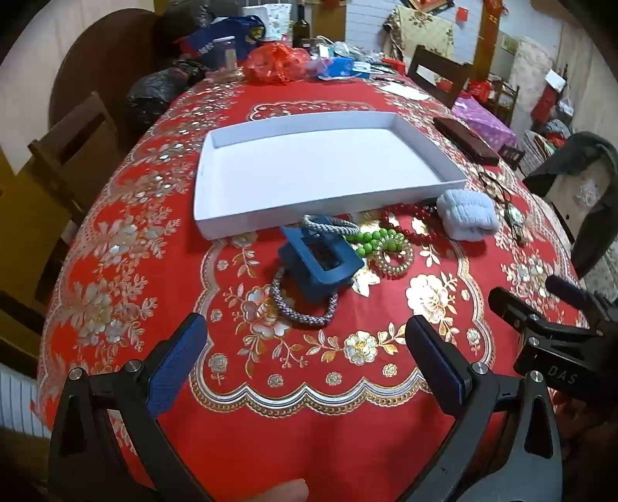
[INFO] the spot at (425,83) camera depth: 69.5 cm
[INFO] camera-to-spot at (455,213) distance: 21.1 cm
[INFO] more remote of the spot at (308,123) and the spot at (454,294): the spot at (308,123)
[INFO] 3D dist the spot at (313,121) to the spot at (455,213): 27.4 cm
